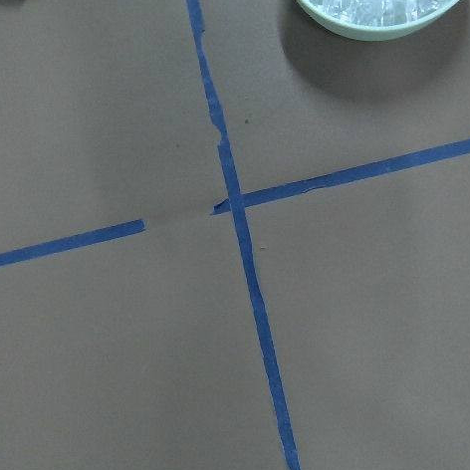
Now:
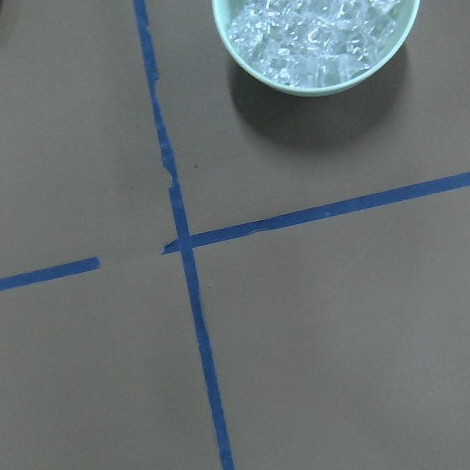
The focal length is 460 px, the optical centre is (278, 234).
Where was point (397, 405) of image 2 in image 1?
[465, 369]
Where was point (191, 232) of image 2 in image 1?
[243, 191]
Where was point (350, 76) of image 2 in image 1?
[417, 16]
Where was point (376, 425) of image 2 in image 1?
[443, 390]
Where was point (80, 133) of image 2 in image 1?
[122, 90]
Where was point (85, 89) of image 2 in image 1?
[127, 42]
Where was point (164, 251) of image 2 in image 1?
[214, 211]
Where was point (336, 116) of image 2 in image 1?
[395, 65]
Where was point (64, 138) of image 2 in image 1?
[105, 95]
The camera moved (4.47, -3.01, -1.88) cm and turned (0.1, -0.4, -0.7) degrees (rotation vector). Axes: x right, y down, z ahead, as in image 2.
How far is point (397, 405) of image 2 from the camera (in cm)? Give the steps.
Same point in image 1: (465, 369)
Lens distortion: small
Without the rotation = (465, 369) rotated by (-0.1, 0.4, 0.7) degrees = (467, 373)
Shift in x = 467 − 397 = 70 px
Pixels from centre = 467 − 278 = 189 px
Depth = (focal length × move right − pixels from centre × move ahead) / shift = (460 × 4.47 − 189 × (-1.88)) / 70 = (2056.2 − (-355.32)) / 70 = 2411.52 / 70 = 34.5 cm
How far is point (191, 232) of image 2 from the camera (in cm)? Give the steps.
Same point in image 1: (243, 191)
Lens distortion: small
Without the rotation = (243, 191) rotated by (-0.1, 0.4, 0.7) degrees = (247, 191)
Shift in x = 247 − 191 = 56 px
Pixels from centre = 247 − 278 = -31 px
Depth = (focal length × move right − pixels from centre × move ahead) / shift = (460 × 4.47 − (-31) × (-1.88)) / 56 = (2056.2 − 58.28) / 56 = 1997.92 / 56 = 35.7 cm
